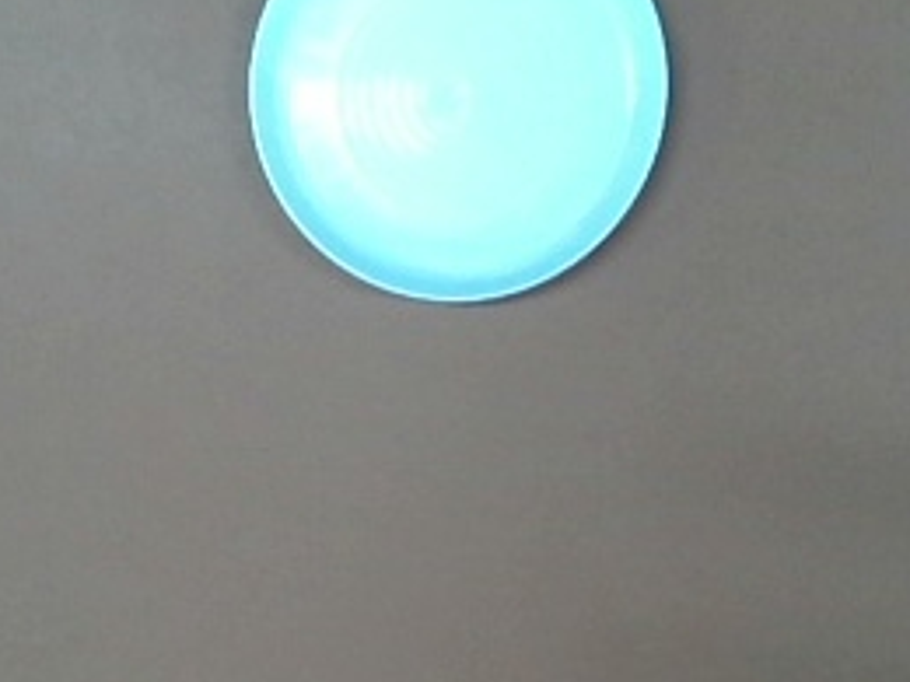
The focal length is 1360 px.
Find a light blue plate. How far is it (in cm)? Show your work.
Position in the image: (460, 43)
Endpoints: (250, 85), (666, 85)
Size in the image = 666 - 250 = 416 px
Physical size: about 18.5 cm
Depth = focal length * physical size / size in the image = 1360 * 18.5 / 416 = 60.5 cm
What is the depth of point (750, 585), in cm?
64.4
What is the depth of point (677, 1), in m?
0.60
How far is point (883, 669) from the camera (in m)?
0.65
